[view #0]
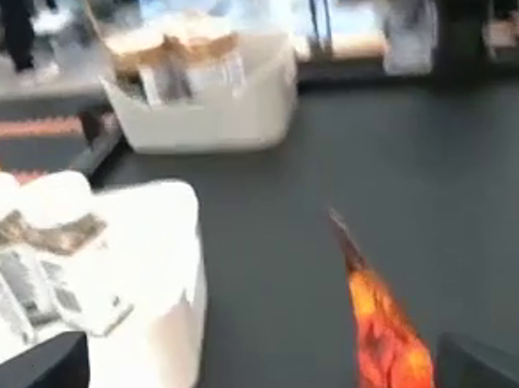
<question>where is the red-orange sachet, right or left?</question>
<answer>right</answer>
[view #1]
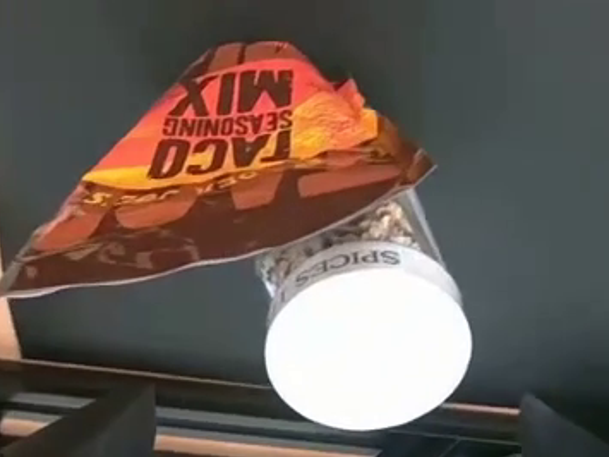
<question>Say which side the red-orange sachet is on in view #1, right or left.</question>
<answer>left</answer>
